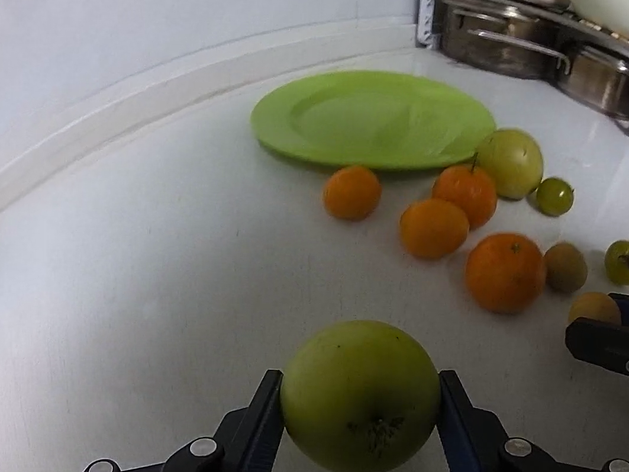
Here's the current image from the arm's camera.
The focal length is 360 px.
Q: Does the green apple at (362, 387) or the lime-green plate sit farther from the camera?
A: lime-green plate
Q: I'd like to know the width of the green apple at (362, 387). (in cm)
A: 4.5
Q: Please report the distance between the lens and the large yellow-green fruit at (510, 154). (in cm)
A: 21.8
